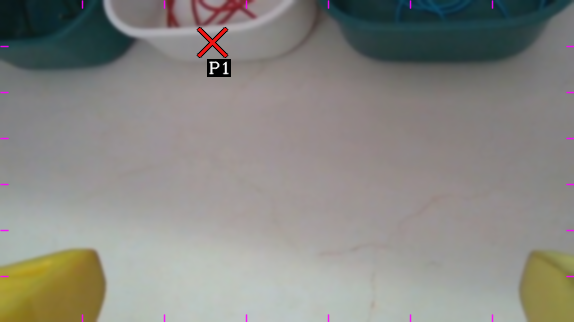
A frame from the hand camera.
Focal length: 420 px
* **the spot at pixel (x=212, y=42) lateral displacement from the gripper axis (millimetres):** left by 71
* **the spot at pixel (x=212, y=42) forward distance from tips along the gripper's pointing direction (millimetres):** 225
